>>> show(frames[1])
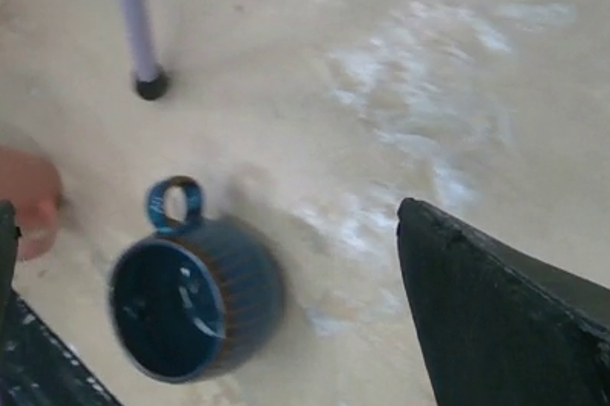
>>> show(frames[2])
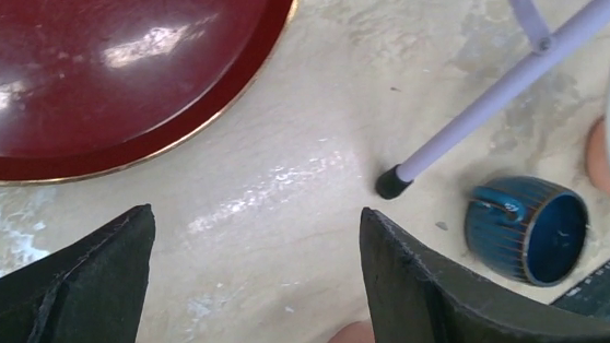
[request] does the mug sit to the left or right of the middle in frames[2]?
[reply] Right.
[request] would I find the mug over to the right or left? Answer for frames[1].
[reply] Left.
